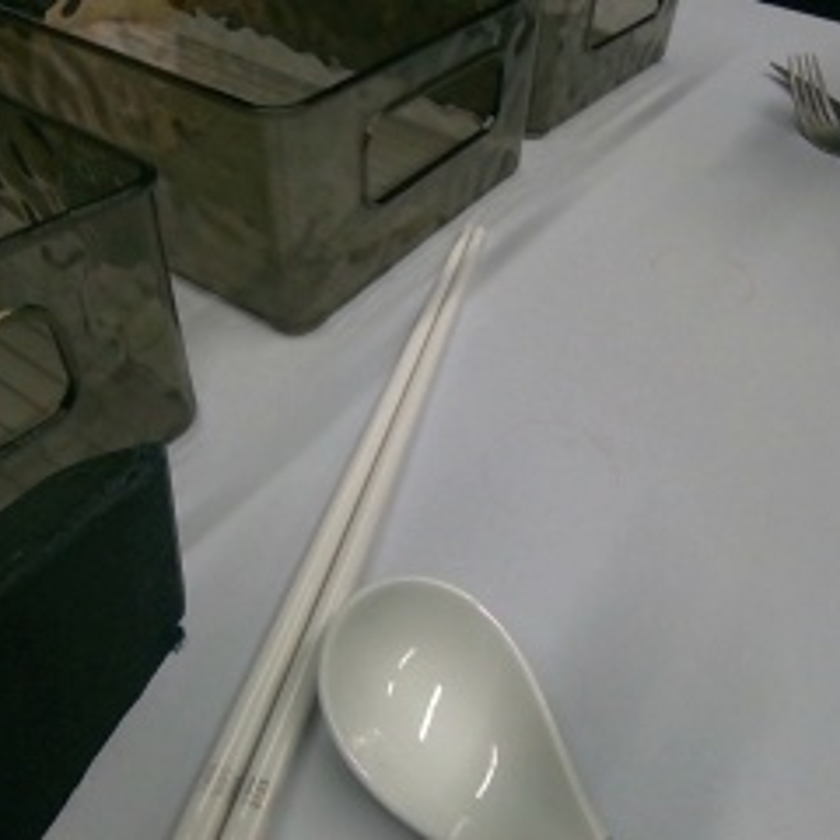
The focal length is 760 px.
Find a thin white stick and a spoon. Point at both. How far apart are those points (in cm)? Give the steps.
Thin white stick: pixel (218, 782), depth ≈ 15.5 cm
Spoon: pixel (446, 733), depth ≈ 16.0 cm
Difference across the image ≈ 4.7 cm
Depth difference = 16.0 - 15.5 = 0.5 cm
Straight-line distance = sqrt(difference across the image^2 + depth difference^2) = sqrt(4.7^2 + 0.5^2) = 4.7 cm
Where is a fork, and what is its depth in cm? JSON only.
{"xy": [817, 117], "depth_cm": 38.5}
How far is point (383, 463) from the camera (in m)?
0.215
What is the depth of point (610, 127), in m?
0.375
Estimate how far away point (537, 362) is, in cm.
25.2
